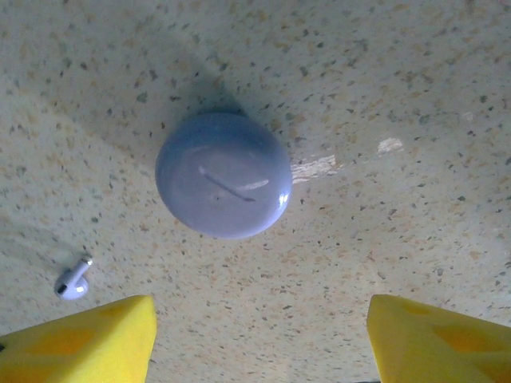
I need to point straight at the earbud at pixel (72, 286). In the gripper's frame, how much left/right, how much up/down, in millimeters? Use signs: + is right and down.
(-100, 45)

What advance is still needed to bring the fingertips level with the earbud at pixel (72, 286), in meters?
0.058

